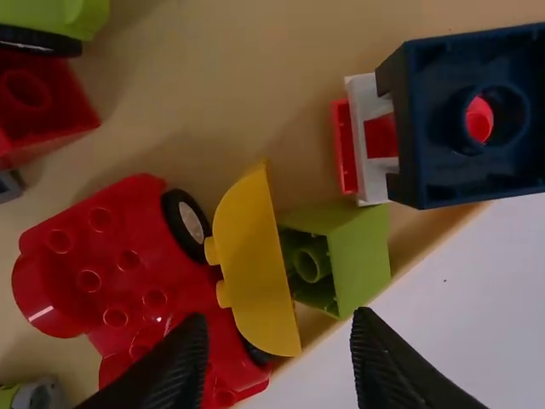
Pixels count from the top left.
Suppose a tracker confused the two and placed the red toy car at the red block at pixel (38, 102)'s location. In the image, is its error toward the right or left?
Left.
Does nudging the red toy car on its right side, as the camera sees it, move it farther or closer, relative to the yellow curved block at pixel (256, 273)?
Farther.
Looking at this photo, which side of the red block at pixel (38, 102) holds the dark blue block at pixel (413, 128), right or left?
Right.
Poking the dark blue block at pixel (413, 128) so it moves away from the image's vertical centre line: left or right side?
Left.
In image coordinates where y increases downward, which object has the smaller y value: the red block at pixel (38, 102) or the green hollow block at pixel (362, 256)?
The red block.
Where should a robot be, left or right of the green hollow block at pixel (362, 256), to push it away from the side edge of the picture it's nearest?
Right.
